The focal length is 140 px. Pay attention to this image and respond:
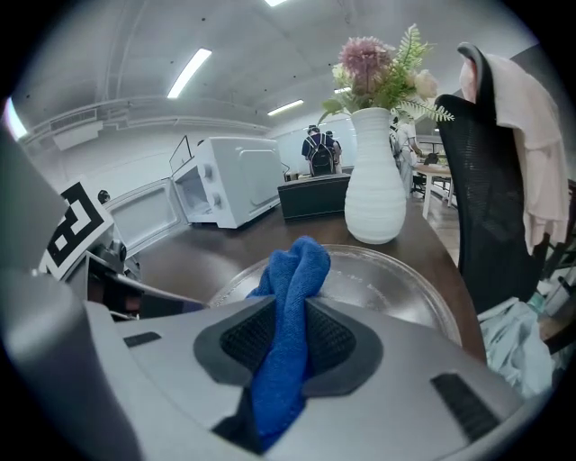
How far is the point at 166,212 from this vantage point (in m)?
0.50

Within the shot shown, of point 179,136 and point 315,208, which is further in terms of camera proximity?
point 179,136

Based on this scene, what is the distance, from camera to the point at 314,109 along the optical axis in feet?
12.73

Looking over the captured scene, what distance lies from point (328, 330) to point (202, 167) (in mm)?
412

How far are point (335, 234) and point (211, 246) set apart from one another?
30.6cm

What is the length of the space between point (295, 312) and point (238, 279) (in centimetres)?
11.7

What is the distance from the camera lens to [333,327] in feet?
0.22

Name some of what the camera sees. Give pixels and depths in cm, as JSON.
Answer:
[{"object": "blue cloth", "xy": [296, 271], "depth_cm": 11.4}]

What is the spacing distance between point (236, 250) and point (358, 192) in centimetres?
26.1

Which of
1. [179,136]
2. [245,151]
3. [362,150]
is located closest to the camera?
[362,150]

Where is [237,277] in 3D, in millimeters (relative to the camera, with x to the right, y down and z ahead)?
(-80, 72, 190)

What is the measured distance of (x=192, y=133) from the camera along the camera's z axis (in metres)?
2.74

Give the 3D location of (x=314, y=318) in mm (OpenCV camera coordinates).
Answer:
(17, 64, 87)

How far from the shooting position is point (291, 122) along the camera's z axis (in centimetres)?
442.6

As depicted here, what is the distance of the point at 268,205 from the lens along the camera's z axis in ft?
1.53

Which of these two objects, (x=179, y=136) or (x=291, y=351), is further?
(x=179, y=136)

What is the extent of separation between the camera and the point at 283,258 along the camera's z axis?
0.13 meters

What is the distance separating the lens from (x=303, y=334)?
0.09 metres
